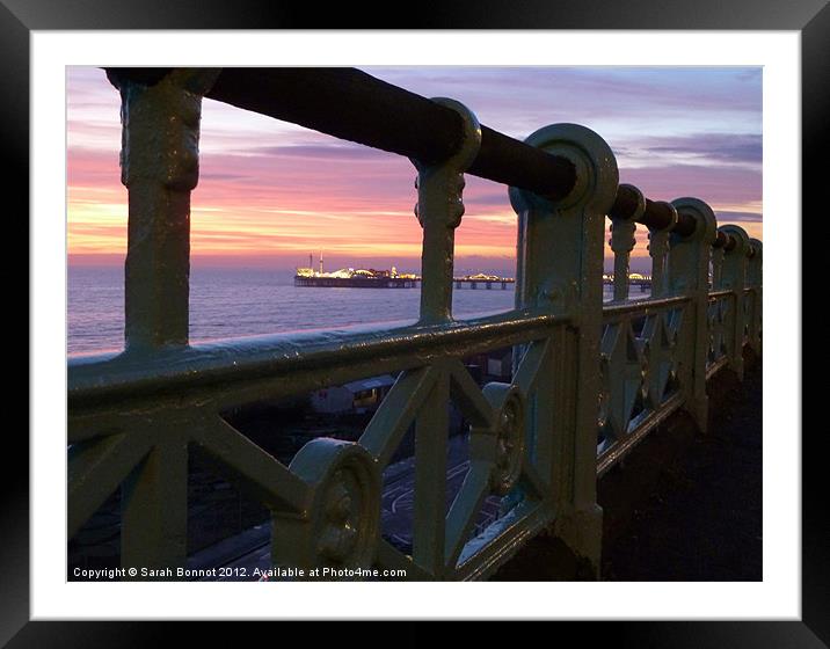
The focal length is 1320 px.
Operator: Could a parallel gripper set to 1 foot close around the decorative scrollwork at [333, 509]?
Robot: Yep
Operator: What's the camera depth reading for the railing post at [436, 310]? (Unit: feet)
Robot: 8.6
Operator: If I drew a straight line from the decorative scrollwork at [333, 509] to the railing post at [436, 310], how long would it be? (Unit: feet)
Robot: 1.8
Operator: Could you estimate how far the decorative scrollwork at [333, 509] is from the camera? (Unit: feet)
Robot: 7.3
